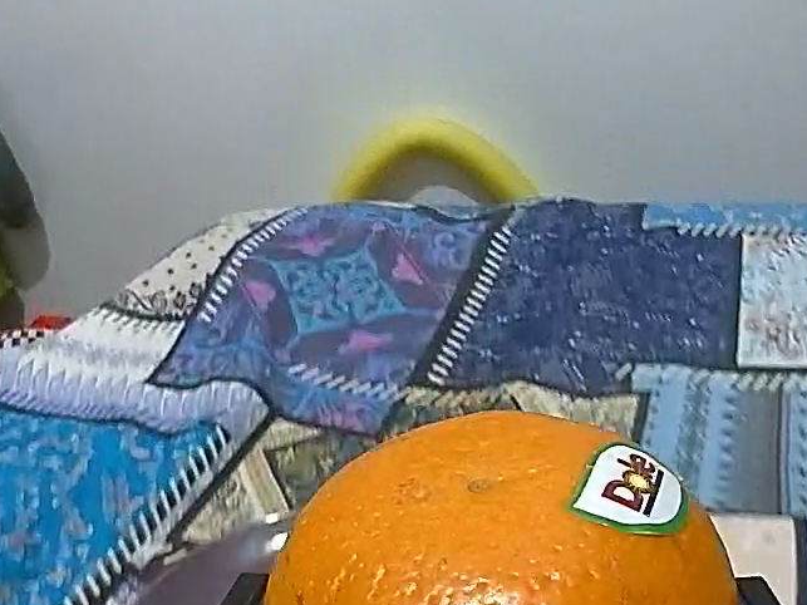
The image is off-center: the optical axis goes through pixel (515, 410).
so where's the Dole sticker relative to the camera? x, y, z please, in mm, axes x right, y up, z backward. [17, -11, -97]
